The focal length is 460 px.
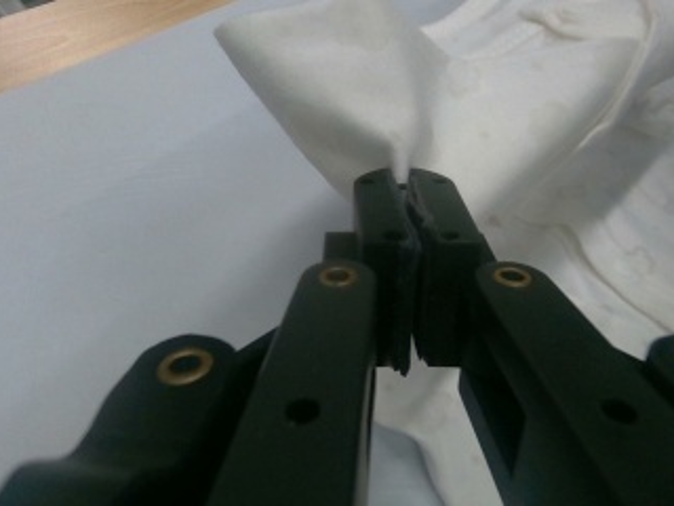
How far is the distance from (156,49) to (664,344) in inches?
11.24

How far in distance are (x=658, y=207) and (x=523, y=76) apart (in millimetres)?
131

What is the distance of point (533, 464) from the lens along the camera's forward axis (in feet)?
0.196

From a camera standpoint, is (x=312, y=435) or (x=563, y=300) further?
(x=563, y=300)

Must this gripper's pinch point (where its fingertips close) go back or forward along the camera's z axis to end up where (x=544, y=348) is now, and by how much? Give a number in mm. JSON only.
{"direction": "back", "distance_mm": 45}

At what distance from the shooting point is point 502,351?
0.222 ft

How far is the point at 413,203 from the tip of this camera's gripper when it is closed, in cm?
0.9

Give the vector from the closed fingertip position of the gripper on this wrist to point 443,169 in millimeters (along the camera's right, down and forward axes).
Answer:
(18, -19, 23)

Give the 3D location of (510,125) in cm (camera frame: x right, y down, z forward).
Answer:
(5.2, -3.8, 13.3)

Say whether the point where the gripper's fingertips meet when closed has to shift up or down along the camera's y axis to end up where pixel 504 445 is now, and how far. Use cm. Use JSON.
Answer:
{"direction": "down", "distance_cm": 3.5}

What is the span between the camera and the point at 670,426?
49 mm

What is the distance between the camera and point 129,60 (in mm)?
263

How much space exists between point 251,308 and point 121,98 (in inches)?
5.64

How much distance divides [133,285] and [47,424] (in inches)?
2.20

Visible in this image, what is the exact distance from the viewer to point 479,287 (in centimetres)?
7.7

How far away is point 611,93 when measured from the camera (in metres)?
0.140

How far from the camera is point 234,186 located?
218 mm

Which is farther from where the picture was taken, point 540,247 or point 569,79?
point 540,247

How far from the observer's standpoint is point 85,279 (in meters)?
0.191

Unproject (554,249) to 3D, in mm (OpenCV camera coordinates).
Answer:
(97, -1, 197)

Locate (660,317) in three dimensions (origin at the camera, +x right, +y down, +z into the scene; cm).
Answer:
(13.6, 2.7, 18.2)

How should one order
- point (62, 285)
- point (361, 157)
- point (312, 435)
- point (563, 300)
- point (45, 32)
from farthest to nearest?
point (45, 32), point (62, 285), point (361, 157), point (563, 300), point (312, 435)

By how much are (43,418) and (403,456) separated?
124 millimetres

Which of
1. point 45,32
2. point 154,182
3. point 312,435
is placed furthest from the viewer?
point 45,32

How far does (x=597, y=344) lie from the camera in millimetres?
62

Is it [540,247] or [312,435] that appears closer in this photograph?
[312,435]

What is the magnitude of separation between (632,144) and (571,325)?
0.227 meters
